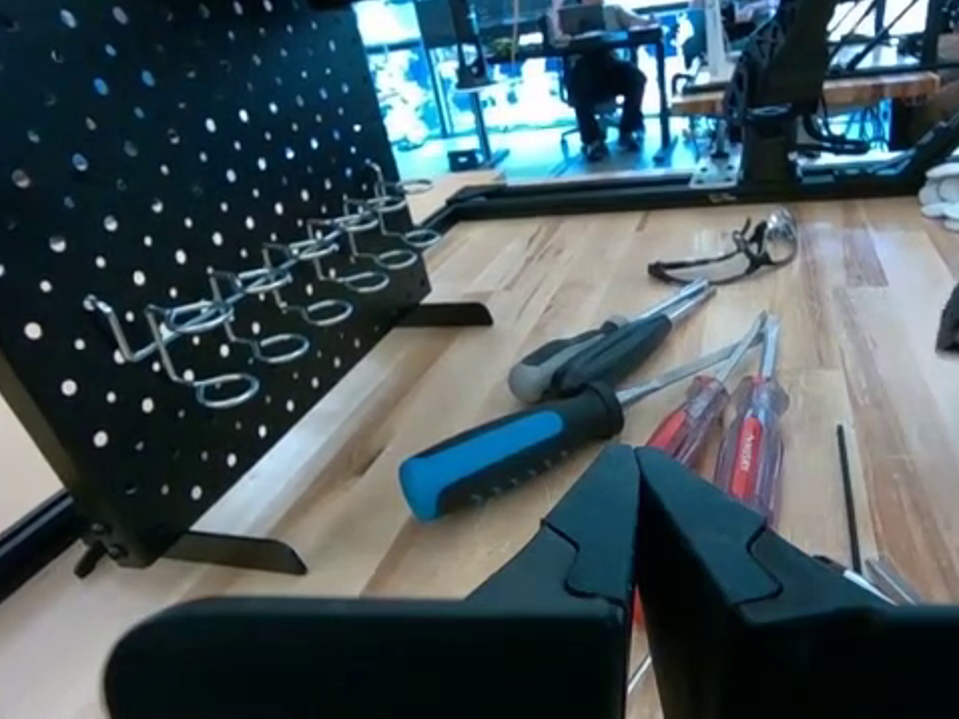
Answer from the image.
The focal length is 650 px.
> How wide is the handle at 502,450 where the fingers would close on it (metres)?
0.034 m
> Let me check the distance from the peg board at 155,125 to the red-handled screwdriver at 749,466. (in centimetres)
32.6 cm
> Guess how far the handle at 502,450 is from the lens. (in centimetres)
33.3 cm
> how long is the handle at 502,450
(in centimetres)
12.7 cm
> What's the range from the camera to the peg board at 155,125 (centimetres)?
29.8 cm
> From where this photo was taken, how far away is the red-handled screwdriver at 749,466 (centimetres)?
32.4 cm
